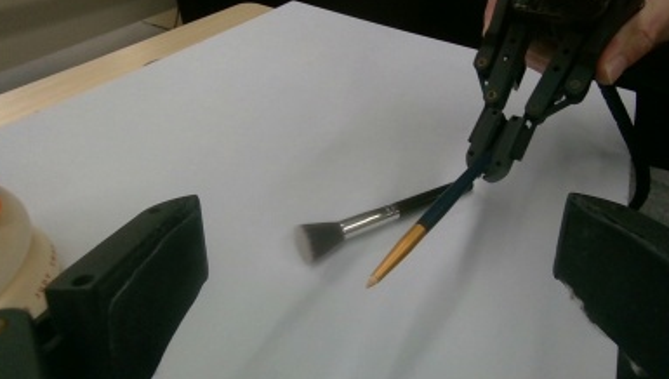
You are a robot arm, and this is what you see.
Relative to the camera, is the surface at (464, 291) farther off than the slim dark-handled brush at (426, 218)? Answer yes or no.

yes

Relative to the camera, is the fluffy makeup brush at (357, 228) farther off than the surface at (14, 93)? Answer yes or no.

no

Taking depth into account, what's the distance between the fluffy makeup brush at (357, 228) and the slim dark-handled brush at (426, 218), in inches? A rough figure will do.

4 in

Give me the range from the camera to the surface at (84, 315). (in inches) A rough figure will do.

2 in

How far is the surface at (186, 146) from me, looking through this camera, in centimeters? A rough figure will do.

33 cm

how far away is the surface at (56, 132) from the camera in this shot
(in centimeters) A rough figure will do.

34 cm

